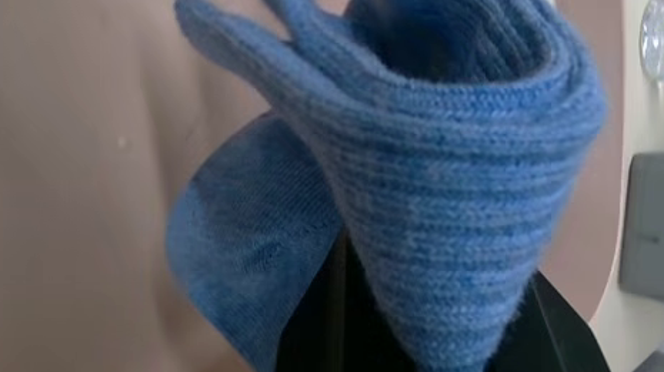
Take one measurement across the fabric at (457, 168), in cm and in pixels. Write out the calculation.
True size ≈ 3.0 cm
Edge pixels: (347, 226), (603, 93)
Apparent size = √((603 - 347)² + (226 - 93)²) = 288 px
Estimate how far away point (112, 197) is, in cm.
16.2
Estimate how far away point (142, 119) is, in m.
0.17
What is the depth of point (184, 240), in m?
0.12
